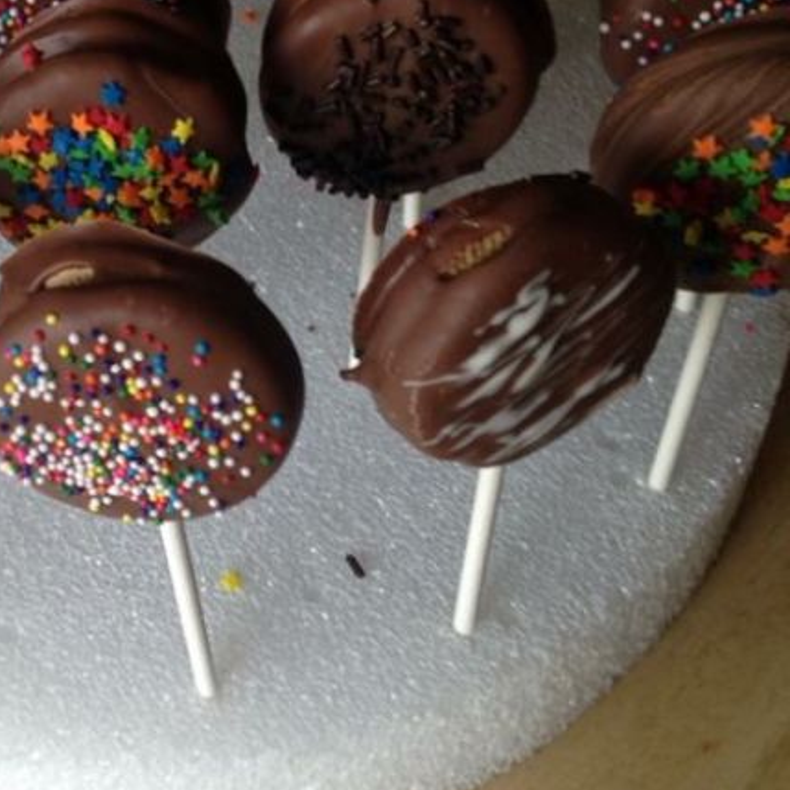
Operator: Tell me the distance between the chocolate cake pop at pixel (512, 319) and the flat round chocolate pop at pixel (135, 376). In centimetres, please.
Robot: roughly 5.8 cm
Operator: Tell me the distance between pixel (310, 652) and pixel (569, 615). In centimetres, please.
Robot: roughly 4.5 cm
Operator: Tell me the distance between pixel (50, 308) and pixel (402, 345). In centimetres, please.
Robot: roughly 5.4 cm
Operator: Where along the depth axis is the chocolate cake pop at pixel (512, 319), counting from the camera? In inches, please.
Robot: The depth is 17.4 in.
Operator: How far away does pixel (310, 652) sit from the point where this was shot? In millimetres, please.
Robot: Around 501 mm.
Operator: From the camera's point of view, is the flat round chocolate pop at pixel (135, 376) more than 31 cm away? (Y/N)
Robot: Y.
